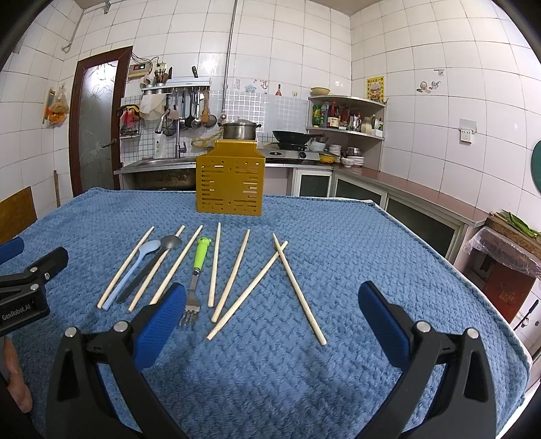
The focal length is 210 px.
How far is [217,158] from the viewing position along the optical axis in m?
0.418

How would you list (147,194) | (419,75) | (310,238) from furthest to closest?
(419,75) > (147,194) > (310,238)

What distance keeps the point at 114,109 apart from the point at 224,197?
1767 mm

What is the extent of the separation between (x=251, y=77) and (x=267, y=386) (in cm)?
201.4

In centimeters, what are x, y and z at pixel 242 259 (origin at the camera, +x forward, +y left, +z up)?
(30.3, 4.2, -5.6)

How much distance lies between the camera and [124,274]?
0.760ft

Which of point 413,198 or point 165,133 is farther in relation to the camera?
point 165,133

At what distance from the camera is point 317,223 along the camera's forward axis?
456 millimetres

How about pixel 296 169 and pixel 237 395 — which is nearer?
pixel 237 395

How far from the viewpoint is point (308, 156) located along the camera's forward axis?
1.458m

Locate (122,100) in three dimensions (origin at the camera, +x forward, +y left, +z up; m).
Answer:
(1.239, 1.291, 1.065)

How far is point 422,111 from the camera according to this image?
3.695 feet

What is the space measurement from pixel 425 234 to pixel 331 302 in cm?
91.0

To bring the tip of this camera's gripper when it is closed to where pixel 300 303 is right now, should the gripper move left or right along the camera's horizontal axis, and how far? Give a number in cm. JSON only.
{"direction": "right", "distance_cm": 3.3}

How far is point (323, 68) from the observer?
167.9 centimetres

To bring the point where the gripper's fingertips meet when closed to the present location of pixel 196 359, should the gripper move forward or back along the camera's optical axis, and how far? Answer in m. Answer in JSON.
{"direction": "forward", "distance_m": 0.019}

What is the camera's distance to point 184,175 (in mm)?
1249

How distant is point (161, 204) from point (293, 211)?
1.123ft

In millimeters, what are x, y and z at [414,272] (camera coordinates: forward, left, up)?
(286, -246, -86)

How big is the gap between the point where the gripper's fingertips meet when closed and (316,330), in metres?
0.104

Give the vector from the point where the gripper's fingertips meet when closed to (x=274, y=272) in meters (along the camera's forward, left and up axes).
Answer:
(0.153, -0.003, -0.033)

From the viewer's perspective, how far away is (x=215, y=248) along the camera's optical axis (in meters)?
0.319

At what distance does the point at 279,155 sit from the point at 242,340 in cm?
134.3

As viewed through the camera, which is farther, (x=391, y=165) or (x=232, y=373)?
(x=391, y=165)

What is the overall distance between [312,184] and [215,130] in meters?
0.938

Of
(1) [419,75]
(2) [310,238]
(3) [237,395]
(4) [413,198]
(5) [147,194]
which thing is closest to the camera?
(3) [237,395]

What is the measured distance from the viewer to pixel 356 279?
27.3 centimetres
